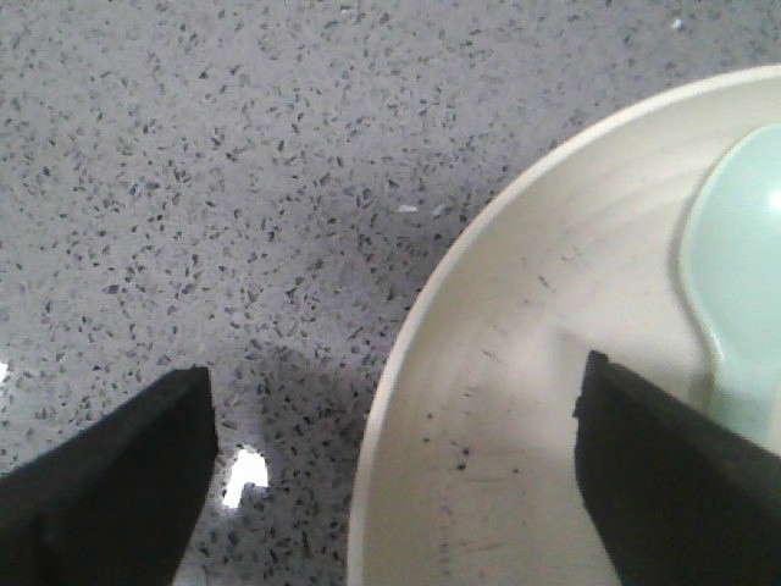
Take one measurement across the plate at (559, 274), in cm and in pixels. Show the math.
True size ≈ 6.9 cm
Opposite edges: (425, 288), (708, 364)
Size in the image = √((708 − 425)² + (364 − 288)²) = 293 px
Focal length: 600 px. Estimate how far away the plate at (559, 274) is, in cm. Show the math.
Distance = focal length × true size ÷ size in the image = 600 × 6.9 ÷ 293 = 14.1 cm
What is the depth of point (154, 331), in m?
0.16
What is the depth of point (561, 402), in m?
0.14
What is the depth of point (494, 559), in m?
0.14
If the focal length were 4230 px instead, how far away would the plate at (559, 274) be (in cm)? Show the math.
Distance = focal length × true size ÷ size in the image = 4230 × 6.9 ÷ 293 = 99.6 cm
